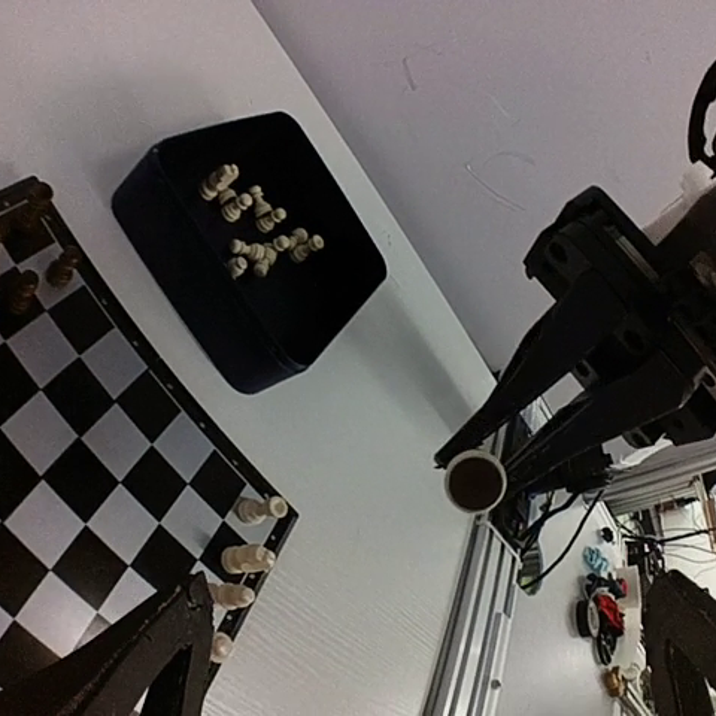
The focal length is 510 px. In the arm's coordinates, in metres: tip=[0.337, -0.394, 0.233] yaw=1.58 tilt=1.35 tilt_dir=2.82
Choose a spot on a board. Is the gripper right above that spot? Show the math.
Board: at (106, 484)
Where the gripper would land: (83, 620)
Offset right in the image ~ -0.009 m (measured parallel to the ground, though from here the point appears right of the landing spot)
Offset up in the image ~ 0.072 m
Image right, in the arm's axes = (cos(yaw), sin(yaw)) = (cos(1.58), sin(1.58)) = (-0.009, 1.000)
Image up, in the arm's axes = (-sin(yaw), cos(yaw)) = (-1.000, -0.009)
Move = offset right * image right + offset up * image up = -0.009 * (-0.009, 1.000) + 0.072 * (-1.000, -0.009) = (-0.072, -0.010) m
Target = tip + move = (0.337, -0.394) + (-0.072, -0.010) = (0.265, -0.404) m
Length of the move = sqrt((-0.072)**2 + (-0.010)**2) = 0.073 m
Lined up (within 0.02 m)? 0.073 >= 0.02, so no
